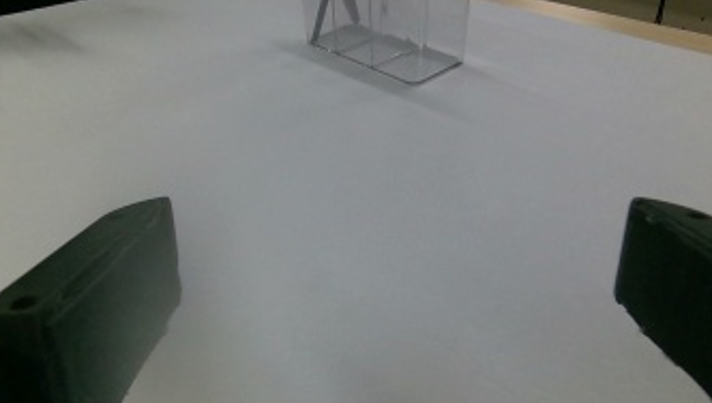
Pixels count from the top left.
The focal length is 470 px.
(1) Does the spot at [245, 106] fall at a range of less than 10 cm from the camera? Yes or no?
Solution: No.
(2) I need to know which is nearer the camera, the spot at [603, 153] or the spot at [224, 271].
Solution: spot at [224, 271]
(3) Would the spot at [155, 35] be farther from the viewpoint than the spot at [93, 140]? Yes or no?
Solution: Yes.
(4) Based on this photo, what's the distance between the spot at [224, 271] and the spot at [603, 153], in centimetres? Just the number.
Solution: 20.5
